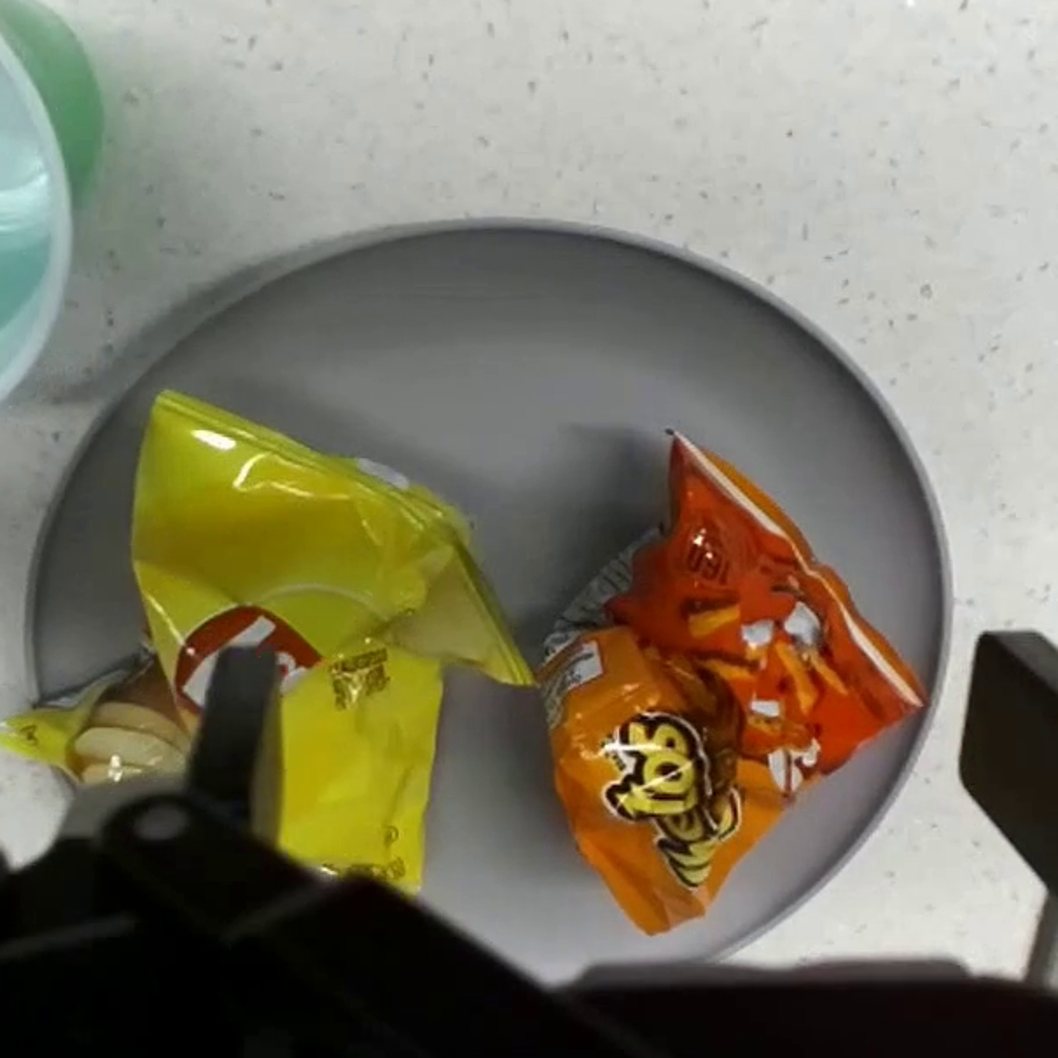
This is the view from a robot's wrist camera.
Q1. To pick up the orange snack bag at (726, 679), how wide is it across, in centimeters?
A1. Best guess: 9 cm.

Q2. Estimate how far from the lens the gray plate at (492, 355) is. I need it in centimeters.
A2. About 34 cm.

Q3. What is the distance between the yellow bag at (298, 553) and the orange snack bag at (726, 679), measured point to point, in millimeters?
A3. I'd say 110 mm.

